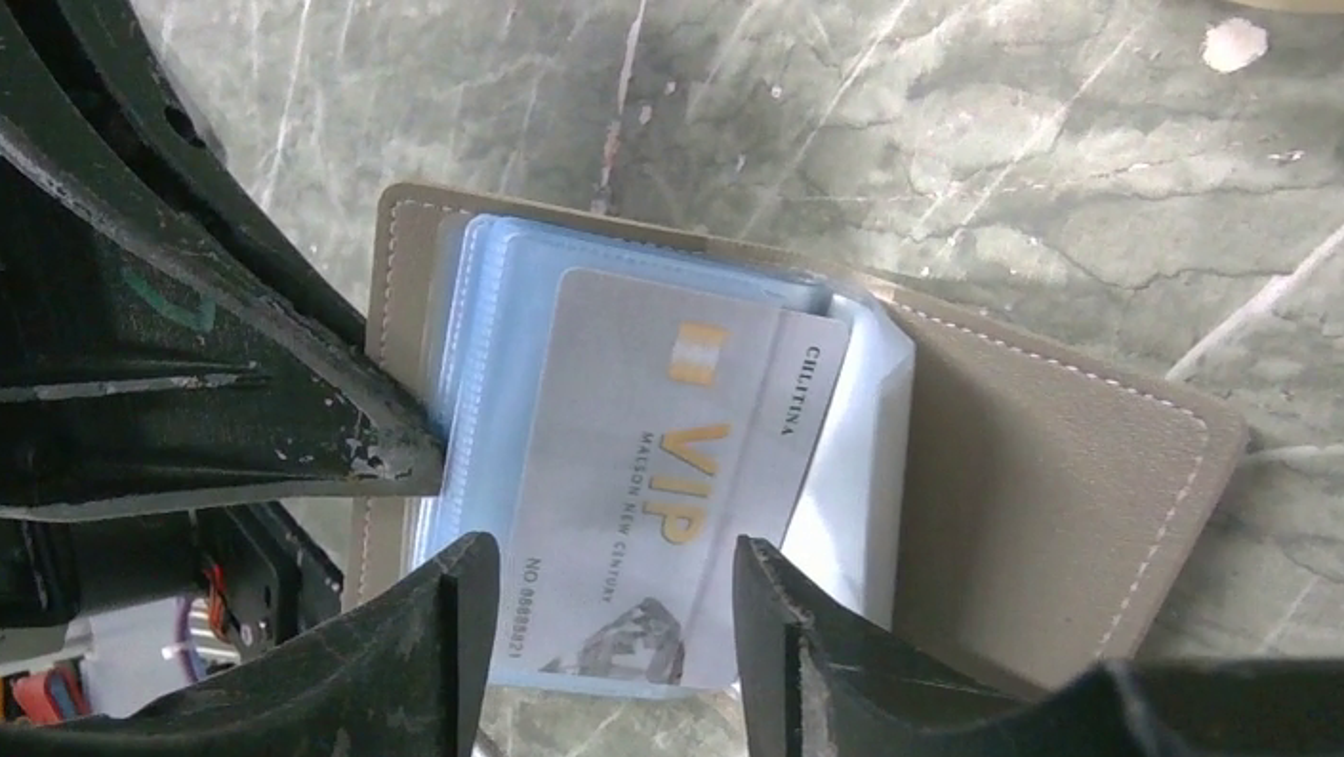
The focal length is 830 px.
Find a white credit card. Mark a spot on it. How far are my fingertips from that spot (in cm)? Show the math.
Where the fingertips would meet: pixel (613, 557), depth ≈ 14.9 cm
White credit card: pixel (689, 376), depth ≈ 14.6 cm
Ahead = object depth - fingertip depth = 14.6 - 14.9 = -0.3 cm
Right of the fingertips ≈ 1.3 cm
Down from the fingertips ≈ -3.2 cm
Total distance = √(ahead² + right² + down²) = √((-0.3)² + 1.3² + (-3.2)²) = 3.5 cm
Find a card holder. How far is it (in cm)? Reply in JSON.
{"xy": [1072, 456], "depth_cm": 12.9}
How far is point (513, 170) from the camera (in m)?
0.223
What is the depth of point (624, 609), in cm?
16.6
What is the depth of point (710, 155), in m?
0.177
